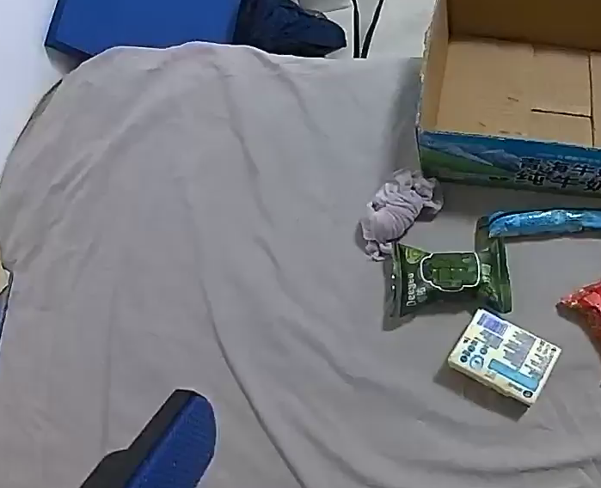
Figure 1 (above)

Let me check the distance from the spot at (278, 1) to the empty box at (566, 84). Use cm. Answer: 78.9
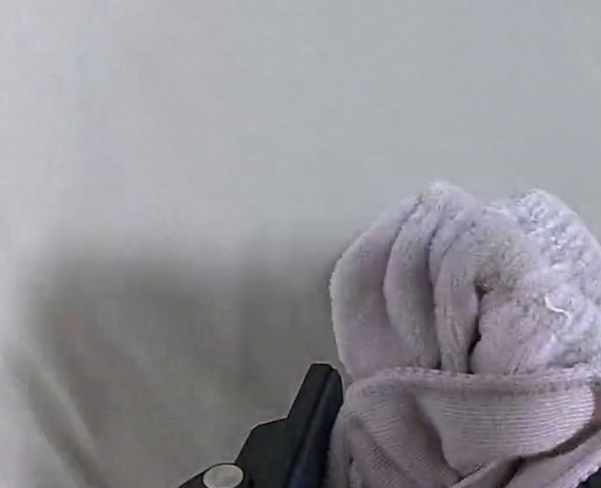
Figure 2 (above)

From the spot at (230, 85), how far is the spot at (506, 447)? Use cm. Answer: 10.8
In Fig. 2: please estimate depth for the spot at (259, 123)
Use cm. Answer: 13.4
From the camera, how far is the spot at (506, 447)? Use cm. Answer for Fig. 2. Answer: 7.3
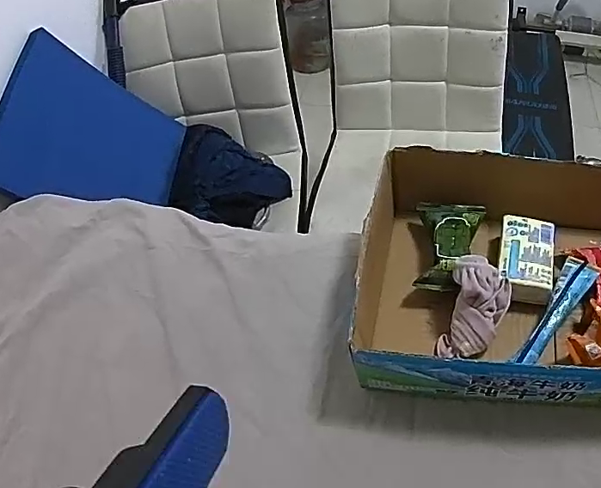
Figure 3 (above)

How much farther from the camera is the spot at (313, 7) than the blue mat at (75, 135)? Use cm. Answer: 106.7
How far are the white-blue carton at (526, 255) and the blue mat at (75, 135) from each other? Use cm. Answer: 82.7
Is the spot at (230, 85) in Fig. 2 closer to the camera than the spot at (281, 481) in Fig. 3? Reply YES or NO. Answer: YES.
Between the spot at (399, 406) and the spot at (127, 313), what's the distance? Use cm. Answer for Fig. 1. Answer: 35.0
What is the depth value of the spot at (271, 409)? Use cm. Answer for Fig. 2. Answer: 13.8
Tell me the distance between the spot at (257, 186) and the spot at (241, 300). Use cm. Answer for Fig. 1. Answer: 15.3
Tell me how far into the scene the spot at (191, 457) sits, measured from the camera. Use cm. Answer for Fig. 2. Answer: 14.3
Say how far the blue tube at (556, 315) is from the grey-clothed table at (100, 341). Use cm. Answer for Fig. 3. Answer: 54.8
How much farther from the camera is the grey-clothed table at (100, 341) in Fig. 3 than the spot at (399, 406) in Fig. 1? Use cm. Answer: 12.6
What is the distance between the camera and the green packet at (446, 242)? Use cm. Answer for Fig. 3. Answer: 58.8
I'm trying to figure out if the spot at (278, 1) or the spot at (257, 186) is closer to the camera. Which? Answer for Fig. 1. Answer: spot at (257, 186)
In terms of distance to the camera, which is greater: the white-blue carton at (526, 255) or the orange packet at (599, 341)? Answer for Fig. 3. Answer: white-blue carton
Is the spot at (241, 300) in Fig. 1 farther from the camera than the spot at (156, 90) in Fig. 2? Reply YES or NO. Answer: YES.
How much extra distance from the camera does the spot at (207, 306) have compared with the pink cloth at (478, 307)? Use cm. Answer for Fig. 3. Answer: 13.2
